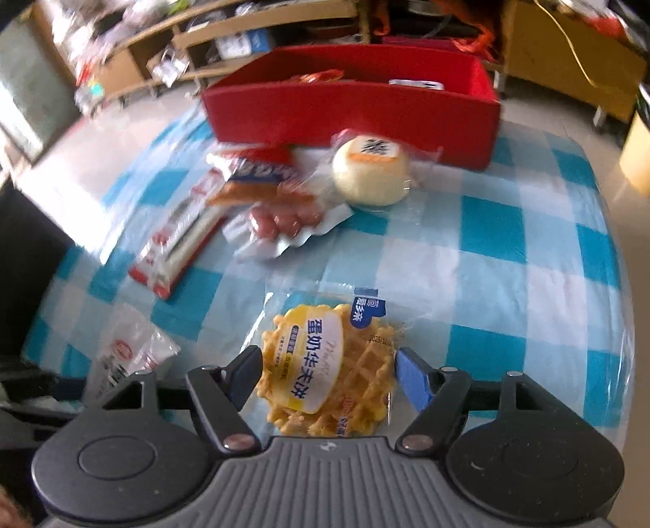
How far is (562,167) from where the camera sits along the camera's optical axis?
8.84 inches

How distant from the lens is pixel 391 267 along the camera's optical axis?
20.4cm

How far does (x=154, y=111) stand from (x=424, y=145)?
1.37 meters

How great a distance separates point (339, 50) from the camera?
0.32 metres

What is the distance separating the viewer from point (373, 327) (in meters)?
0.16

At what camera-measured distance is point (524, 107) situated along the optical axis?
67.2cm

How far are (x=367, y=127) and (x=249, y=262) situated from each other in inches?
6.00

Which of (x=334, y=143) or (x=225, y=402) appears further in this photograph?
(x=334, y=143)

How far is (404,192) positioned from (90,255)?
0.33 metres

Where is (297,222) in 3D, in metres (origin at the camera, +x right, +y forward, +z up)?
(-0.022, 0.219, 0.044)

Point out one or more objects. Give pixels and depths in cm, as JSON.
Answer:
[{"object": "wrapped yellow waffle", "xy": [329, 364], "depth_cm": 15.2}, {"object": "red box", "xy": [353, 114], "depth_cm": 23.0}, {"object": "long red-white packet", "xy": [182, 235], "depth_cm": 23.4}, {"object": "round white bun", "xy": [371, 171], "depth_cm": 20.1}, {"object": "wrapped cake", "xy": [259, 174], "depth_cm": 21.1}]

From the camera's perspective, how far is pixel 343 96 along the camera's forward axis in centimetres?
21.8

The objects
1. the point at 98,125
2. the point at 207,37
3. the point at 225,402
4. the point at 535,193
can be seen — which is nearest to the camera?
the point at 225,402

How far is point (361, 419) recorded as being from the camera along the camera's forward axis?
0.14 m

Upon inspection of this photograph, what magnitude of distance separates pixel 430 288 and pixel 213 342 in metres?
0.15

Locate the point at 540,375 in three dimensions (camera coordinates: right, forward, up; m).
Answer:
(0.137, 0.153, -0.060)

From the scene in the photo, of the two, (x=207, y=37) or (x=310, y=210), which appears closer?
(x=310, y=210)

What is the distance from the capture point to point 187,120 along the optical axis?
0.37m
